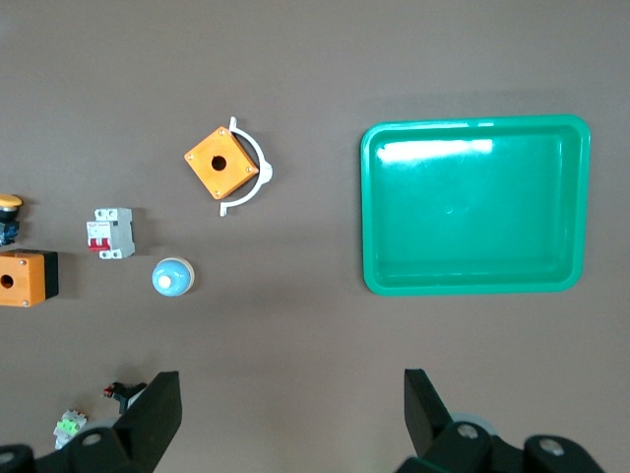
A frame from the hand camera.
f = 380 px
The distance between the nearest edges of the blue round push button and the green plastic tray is 275 mm.
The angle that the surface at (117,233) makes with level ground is 84°.
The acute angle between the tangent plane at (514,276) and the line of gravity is 43°.
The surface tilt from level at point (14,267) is 3°.
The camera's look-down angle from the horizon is 81°.
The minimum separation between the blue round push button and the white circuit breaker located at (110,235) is 45 mm.
